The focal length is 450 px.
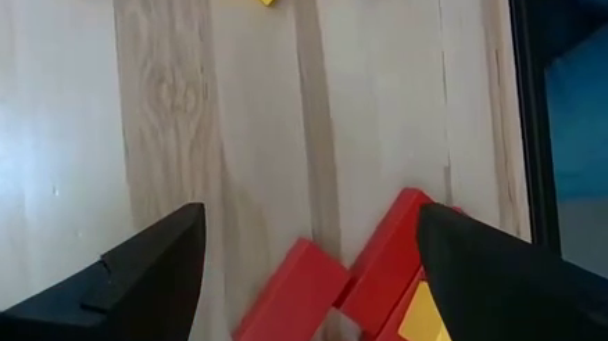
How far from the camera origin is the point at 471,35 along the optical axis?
271mm

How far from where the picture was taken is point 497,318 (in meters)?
0.076

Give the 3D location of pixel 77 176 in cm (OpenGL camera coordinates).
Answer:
(-10.2, -0.3, -19.4)

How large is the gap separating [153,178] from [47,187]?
4.6cm

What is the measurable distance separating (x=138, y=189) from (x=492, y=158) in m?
0.202

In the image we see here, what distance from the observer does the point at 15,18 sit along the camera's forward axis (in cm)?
18.4

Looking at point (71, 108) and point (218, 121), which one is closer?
point (71, 108)

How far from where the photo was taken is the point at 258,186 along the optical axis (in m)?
0.225

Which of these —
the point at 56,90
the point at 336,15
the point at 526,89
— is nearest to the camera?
the point at 56,90

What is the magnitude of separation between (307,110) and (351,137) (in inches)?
1.14

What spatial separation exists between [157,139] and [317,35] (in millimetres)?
99

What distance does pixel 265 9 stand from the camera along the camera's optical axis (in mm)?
225

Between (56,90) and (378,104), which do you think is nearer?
(56,90)

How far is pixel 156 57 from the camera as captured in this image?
206 millimetres

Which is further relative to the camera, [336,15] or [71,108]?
[336,15]

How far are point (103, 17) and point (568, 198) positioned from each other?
659 millimetres

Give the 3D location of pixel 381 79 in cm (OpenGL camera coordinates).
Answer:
(4.2, 5.0, -24.9)

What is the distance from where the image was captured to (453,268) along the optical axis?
8.8 cm

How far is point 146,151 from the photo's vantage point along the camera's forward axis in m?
0.205

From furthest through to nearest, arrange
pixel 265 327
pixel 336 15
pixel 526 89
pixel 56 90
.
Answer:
pixel 526 89, pixel 336 15, pixel 265 327, pixel 56 90

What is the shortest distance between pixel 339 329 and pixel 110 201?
0.434ft

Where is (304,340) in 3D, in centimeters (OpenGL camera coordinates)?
(0.0, -8.1, -21.8)

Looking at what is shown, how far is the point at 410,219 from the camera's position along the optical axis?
9.39 inches
